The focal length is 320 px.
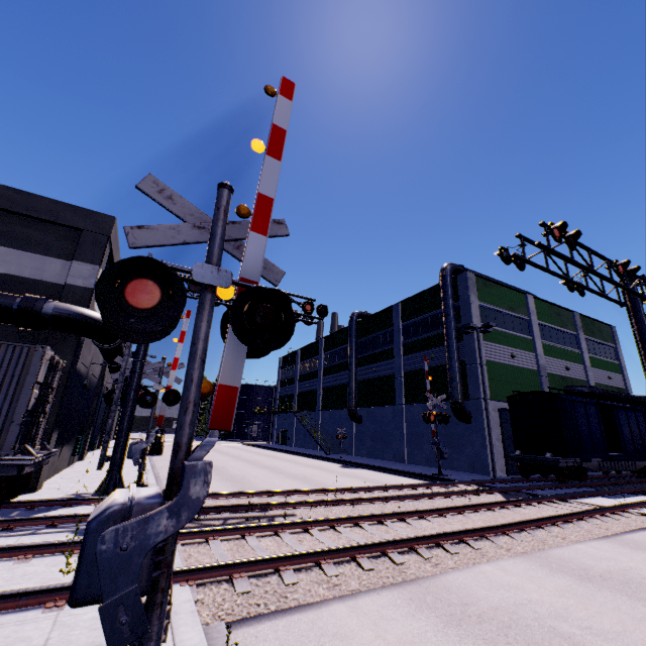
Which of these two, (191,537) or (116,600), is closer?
(116,600)

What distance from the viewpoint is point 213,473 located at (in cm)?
1886

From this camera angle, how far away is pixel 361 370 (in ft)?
119

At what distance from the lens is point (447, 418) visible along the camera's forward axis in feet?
70.0

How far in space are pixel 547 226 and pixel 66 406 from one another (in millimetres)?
19650

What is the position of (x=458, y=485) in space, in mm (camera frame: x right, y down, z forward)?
(6948, 8291, 16531)

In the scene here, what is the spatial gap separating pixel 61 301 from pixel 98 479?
7641mm

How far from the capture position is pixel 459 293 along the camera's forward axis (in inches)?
1022

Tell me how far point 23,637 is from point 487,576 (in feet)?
23.9

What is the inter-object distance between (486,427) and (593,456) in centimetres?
563

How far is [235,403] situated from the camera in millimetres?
3438

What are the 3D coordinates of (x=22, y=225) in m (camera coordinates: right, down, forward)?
(-11.85, -3.84, 12.75)

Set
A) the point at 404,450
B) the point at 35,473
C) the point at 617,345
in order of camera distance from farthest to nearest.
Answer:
the point at 617,345 > the point at 404,450 > the point at 35,473

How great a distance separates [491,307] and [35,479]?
28.9 meters

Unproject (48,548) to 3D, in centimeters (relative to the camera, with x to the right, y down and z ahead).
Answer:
(-501, 412, 590)

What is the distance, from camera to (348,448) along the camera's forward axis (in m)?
35.3

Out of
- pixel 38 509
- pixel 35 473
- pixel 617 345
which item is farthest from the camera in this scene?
pixel 617 345

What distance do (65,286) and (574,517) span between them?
1998cm

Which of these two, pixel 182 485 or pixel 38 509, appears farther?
pixel 38 509

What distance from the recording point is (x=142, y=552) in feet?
8.14

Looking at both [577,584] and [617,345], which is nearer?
[577,584]

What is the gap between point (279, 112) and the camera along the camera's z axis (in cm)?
484

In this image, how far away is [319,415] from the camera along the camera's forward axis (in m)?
42.5
